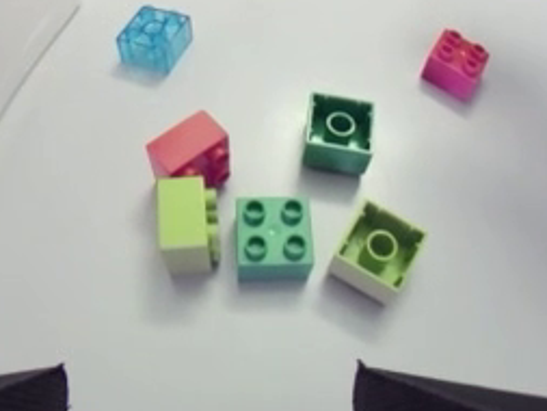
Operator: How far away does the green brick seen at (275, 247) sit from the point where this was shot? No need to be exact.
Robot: 8 inches
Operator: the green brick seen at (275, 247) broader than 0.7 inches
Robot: yes
